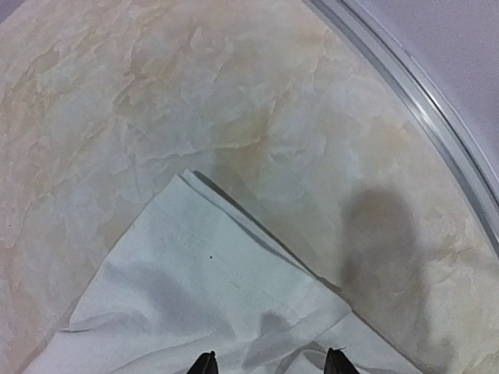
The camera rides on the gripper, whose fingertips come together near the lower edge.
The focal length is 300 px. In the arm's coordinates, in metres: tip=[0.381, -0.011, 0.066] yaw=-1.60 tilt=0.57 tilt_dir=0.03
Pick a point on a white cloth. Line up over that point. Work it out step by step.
White cloth: at (194, 282)
Where the gripper would land: (275, 325)
Error right in the picture ≈ -0.043 m
Error up in the picture ≈ 0.024 m
Picture right, in the arm's axes = (cos(yaw), sin(yaw)) = (cos(-1.60), sin(-1.60)) = (-0.029, -1.000)
Picture up, in the arm's axes = (-sin(yaw), cos(yaw)) = (1.000, -0.029)
Move = error right × picture right + error up × picture up = -0.043 × (-0.029, -1.000) + 0.024 × (1.000, -0.029) = (0.025, 0.042) m
Goal = tip + move = (0.381, -0.011) + (0.025, 0.042) = (0.406, 0.031) m
Length of the move = √(0.025² + 0.042²) = 0.049 m
Already lined up (within 0.02 m)? 0.049 ≥ 0.02, so no
